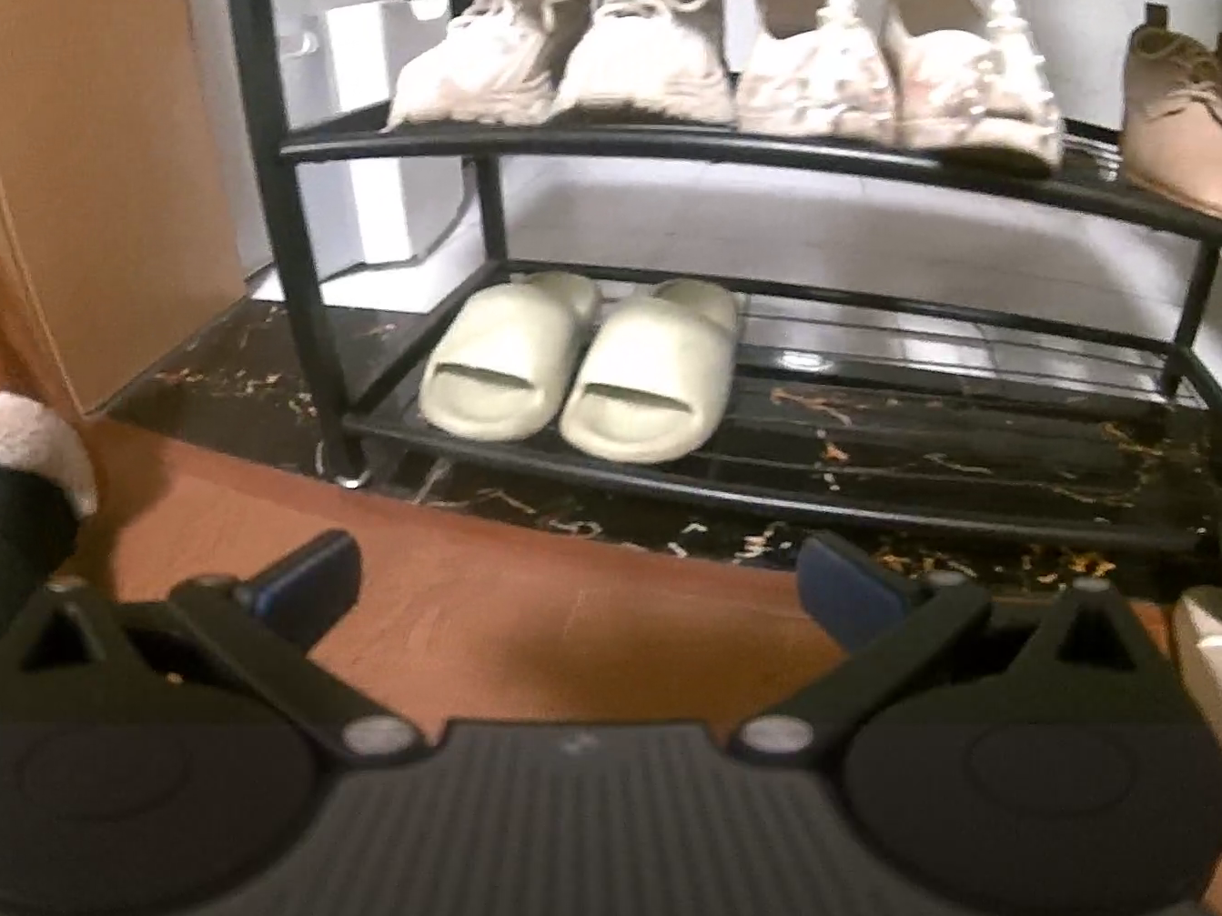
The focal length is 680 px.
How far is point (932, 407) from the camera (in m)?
0.53
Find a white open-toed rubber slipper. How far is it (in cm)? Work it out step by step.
Location: (651, 390)
Edge pixels: (592, 346), (727, 399)
Apparent size = sqrt((727 - 592)^2 + (399 - 346)^2) = 145 px
Real size: about 10.1 cm
Depth = focal length * real size / apparent size = 680 * 10.1 / 145 = 47.4 cm
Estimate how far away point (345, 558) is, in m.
0.12
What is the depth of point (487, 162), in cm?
63.6
